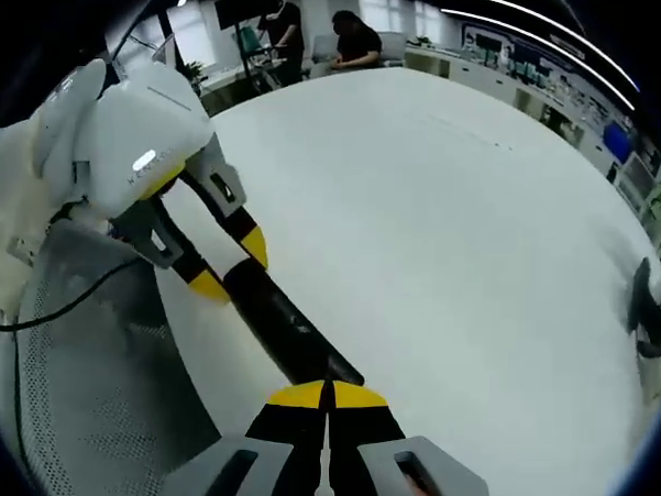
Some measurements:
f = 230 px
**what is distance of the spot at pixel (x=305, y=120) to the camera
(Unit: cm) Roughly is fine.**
Approximately 43 cm.

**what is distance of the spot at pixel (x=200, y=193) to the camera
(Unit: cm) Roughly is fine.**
Approximately 15 cm.

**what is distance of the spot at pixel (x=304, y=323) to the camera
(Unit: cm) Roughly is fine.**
Approximately 17 cm.

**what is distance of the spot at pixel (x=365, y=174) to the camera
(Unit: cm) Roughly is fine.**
Approximately 29 cm.

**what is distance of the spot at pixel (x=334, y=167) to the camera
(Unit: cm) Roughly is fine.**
Approximately 31 cm.

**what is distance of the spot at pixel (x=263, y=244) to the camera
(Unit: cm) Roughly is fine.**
Approximately 20 cm.

